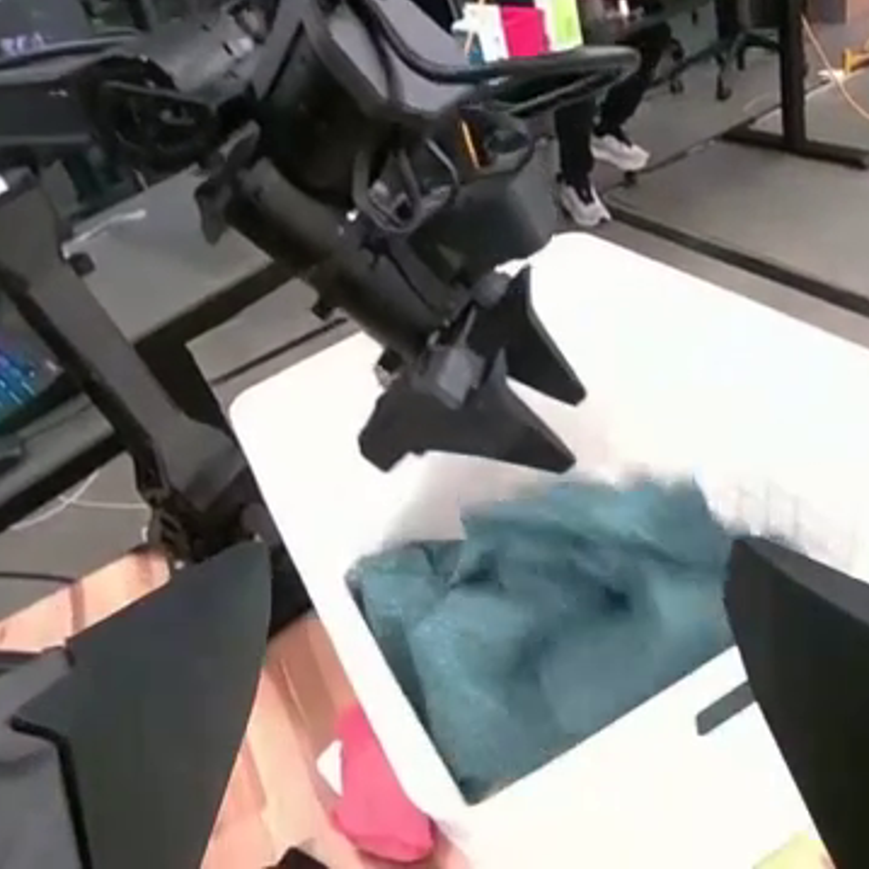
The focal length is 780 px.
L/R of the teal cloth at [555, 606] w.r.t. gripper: right
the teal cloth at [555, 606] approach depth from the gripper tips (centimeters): 34.6
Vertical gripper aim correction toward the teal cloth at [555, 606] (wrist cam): down
